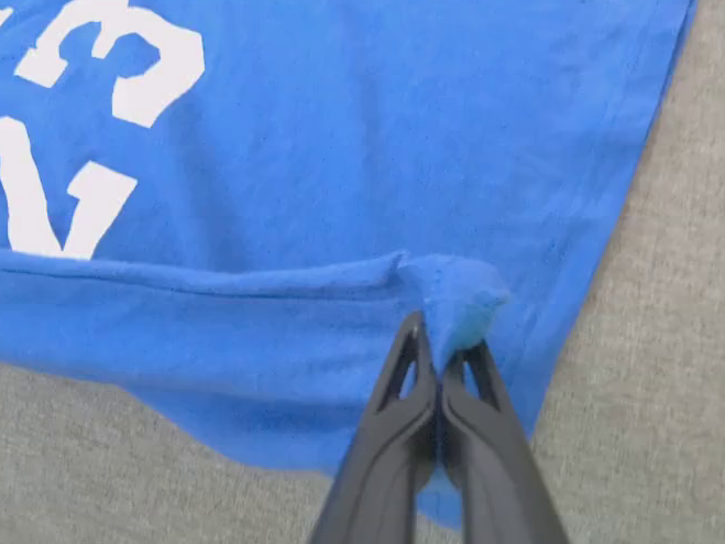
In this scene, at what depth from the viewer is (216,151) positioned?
0.22 meters

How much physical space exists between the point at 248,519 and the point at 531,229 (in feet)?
0.45

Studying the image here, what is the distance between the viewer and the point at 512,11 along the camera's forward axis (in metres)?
0.23

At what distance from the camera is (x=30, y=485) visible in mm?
202

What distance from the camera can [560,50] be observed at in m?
0.21

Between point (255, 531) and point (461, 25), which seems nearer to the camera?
point (255, 531)

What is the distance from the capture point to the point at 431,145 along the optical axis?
20.5 cm

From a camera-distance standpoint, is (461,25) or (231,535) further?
(461,25)

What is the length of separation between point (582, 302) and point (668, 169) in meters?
0.06

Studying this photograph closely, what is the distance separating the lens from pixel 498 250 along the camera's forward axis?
184 millimetres

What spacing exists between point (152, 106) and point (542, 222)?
16.5 centimetres

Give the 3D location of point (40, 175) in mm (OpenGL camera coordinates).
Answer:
(-128, 38, -239)

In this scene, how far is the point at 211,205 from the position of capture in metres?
0.21

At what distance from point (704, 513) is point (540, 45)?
182 mm

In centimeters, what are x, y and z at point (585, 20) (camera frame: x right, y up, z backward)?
(9.2, 10.4, -21.8)

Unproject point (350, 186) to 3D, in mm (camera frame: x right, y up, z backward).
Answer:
(-4, 31, -204)

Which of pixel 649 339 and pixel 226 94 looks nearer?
pixel 649 339

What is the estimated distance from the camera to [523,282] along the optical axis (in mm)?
178

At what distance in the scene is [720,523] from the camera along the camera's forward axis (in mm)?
145

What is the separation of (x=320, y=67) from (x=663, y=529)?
209 millimetres

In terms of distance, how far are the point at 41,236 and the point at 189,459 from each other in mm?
107
